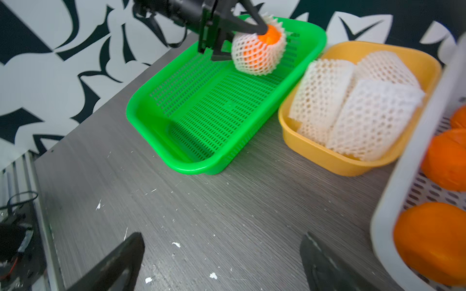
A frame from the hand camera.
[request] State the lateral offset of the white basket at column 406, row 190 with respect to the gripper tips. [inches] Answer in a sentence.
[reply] The left/right gap between the gripper fingers and the white basket at column 406, row 190 measures 6.3 inches right.
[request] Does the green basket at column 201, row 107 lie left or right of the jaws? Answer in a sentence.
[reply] The green basket at column 201, row 107 is positioned to the gripper's left.
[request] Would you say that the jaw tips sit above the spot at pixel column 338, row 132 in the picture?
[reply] Nope.
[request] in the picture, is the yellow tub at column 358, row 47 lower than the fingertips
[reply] Nope.
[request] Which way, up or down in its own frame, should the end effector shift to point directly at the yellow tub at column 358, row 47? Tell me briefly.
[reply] You'd move up.
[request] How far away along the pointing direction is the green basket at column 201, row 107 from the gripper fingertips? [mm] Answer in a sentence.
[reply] Measured along the approach axis, the fingertips are short of the green basket at column 201, row 107 by 354 millimetres.
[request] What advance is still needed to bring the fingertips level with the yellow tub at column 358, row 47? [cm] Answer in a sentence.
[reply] To be level with the yellow tub at column 358, row 47, the gripper must still advance 30.4 centimetres.
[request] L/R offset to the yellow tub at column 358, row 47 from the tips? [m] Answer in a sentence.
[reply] The lateral shift required before the jaws line up with the yellow tub at column 358, row 47 is 0.258 metres right.
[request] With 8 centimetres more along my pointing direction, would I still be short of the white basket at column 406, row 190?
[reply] Nope
